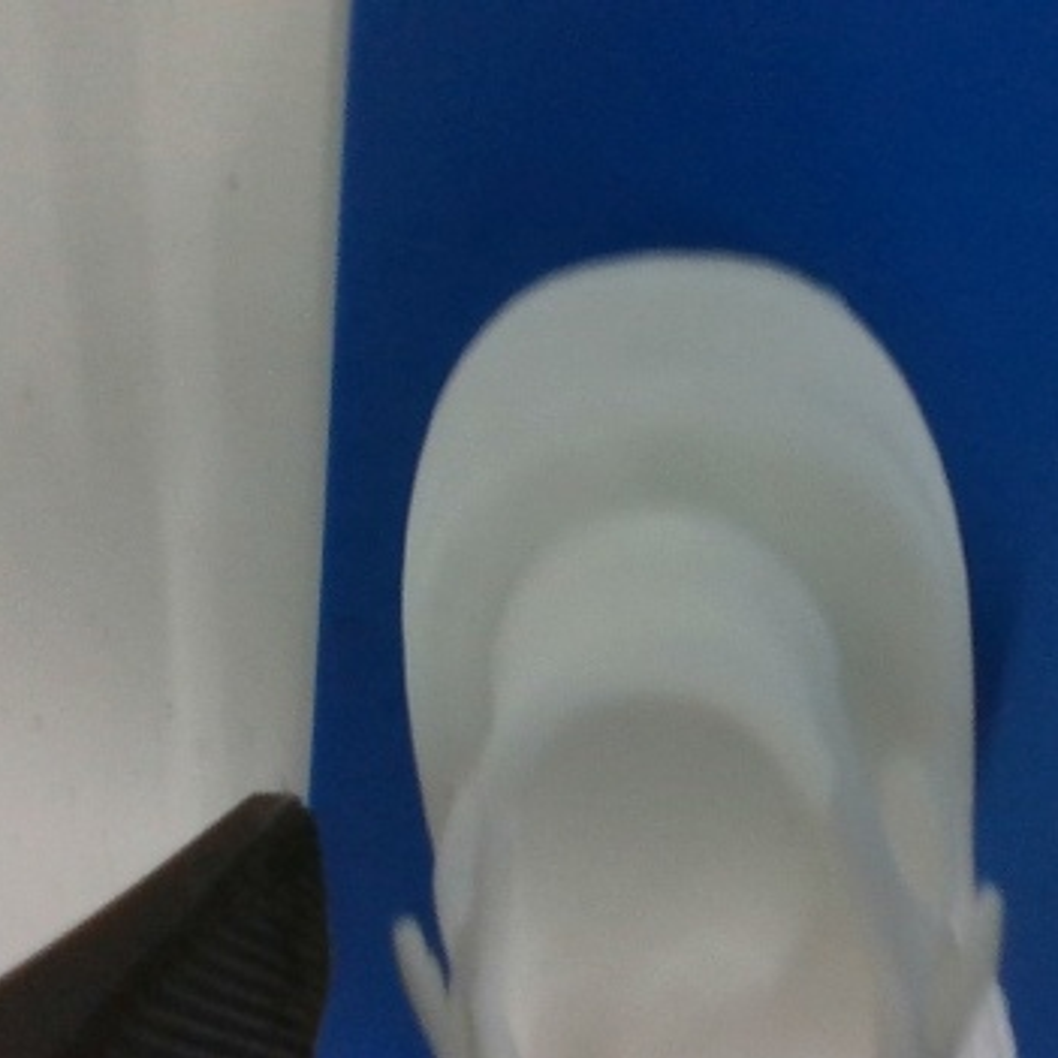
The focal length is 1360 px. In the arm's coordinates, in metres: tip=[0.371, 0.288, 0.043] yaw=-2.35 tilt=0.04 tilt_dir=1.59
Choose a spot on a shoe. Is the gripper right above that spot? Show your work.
Shoe: at (700, 694)
Where the gripper would land: (716, 822)
Offset right in the picture ≈ -0.001 m
Offset up in the picture ≈ 0.013 m
Picture right, in the arm's axes = (cos(yaw), sin(yaw)) = (cos(-2.35), sin(-2.35)) = (-0.703, -0.711)
Picture up, in the arm's axes = (-sin(yaw), cos(yaw)) = (0.711, -0.703)
Move = offset right * picture right + offset up * picture up = -0.001 * (-0.703, -0.711) + 0.013 * (0.711, -0.703) = (0.010, -0.008) m
Goal = tip + move = (0.371, 0.288) + (0.010, -0.008) = (0.381, 0.280) m
Distance to move = sqrt(0.010^2 + (-0.008)^2) = 0.013 m
Lined up (within 0.02 m)? 0.013 < 0.02, so yes
